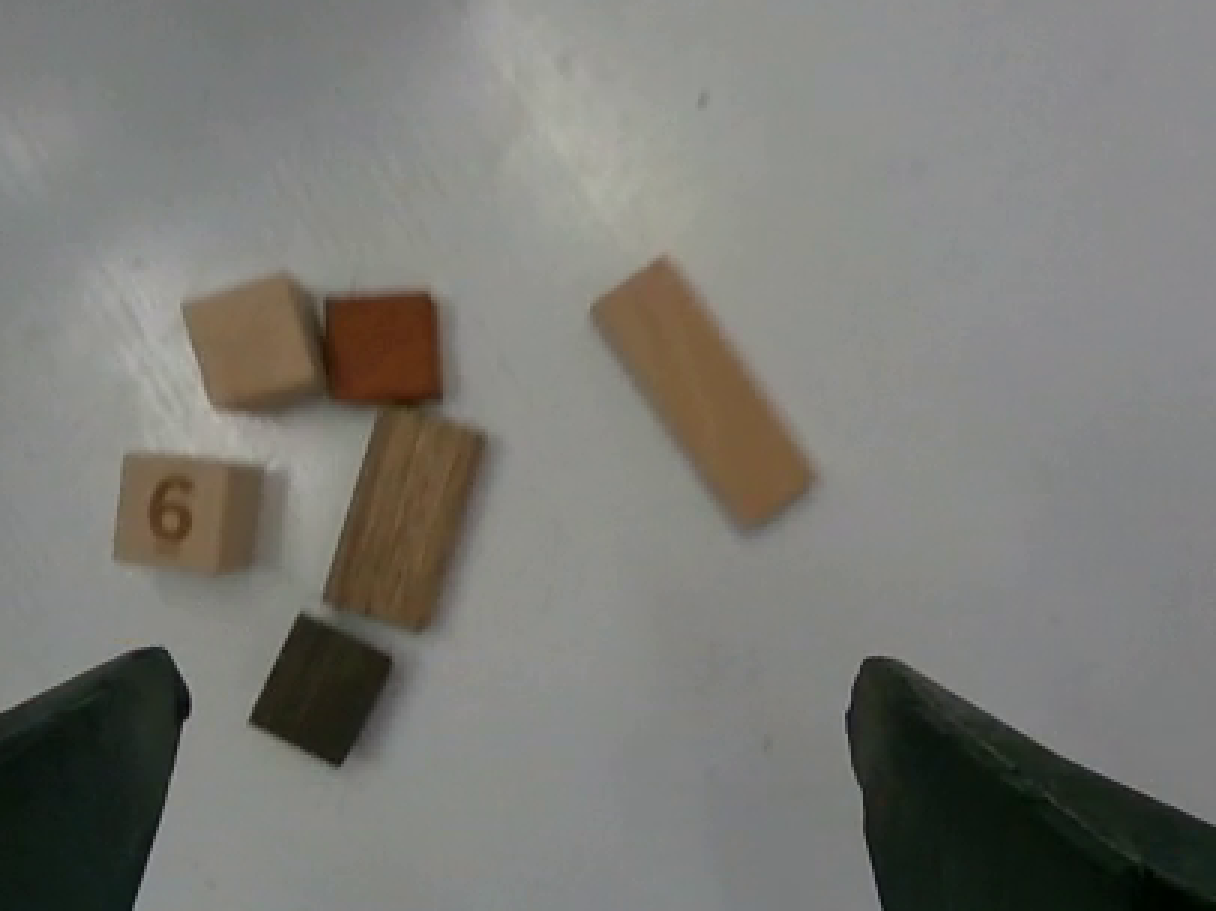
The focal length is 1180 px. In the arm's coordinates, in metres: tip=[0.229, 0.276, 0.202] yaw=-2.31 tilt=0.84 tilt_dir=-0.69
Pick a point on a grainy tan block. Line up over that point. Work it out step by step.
Grainy tan block: pixel (657, 325)
Spot straight below the gripper: (576, 577)
Error right in the picture: about 0.022 m
Error up in the picture: about 0.070 m
Picture right, in the arm's axes = (cos(yaw), sin(yaw)) = (cos(-2.31), sin(-2.31)) = (-0.674, -0.739)
Picture up, in the arm's axes = (-sin(yaw), cos(yaw)) = (0.739, -0.674)
Move = error right * picture right + error up * picture up = 0.022 * (-0.674, -0.739) + 0.070 * (0.739, -0.674) = (0.037, -0.063) m
Goal = tip + move = (0.229, 0.276) + (0.037, -0.063) = (0.266, 0.213) m
Distance to move = sqrt(0.037^2 + (-0.063)^2) = 0.073 m
Lined up to begin with (within 0.02 m)? 0.073 >= 0.02, so no
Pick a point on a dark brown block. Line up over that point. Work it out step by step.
Dark brown block: pixel (318, 699)
Spot straight below the gripper: (576, 577)
Error right in the picture: about -0.071 m
Error up in the picture: about -0.034 m
Picture right, in the arm's axes = (cos(yaw), sin(yaw)) = (cos(-2.31), sin(-2.31)) = (-0.674, -0.739)
Picture up, in the arm's axes = (-sin(yaw), cos(yaw)) = (0.739, -0.674)
Move = error right * picture right + error up * picture up = -0.071 * (-0.674, -0.739) + (-0.034) * (0.739, -0.674) = (0.023, 0.075) m
Goal = tip + move = (0.229, 0.276) + (0.023, 0.075) = (0.252, 0.351) m
Distance to move = sqrt(0.023^2 + 0.075^2) = 0.078 m
Lined up to begin with (within 0.02 m)? 0.078 >= 0.02, so no
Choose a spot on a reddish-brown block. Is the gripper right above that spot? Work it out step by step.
Reddish-brown block: pixel (384, 334)
Spot straight below the gripper: (576, 577)
Error right in the picture: about -0.052 m
Error up in the picture: about 0.068 m
Picture right, in the arm's axes = (cos(yaw), sin(yaw)) = (cos(-2.31), sin(-2.31)) = (-0.674, -0.739)
Picture up, in the arm's axes = (-sin(yaw), cos(yaw)) = (0.739, -0.674)
Move = error right * picture right + error up * picture up = -0.052 * (-0.674, -0.739) + 0.068 * (0.739, -0.674) = (0.085, -0.007) m
Goal = tip + move = (0.229, 0.276) + (0.085, -0.007) = (0.314, 0.269) m
Distance to move = sqrt(0.085^2 + (-0.007)^2) = 0.085 m
Lined up (within 0.02 m)? 0.085 >= 0.02, so no
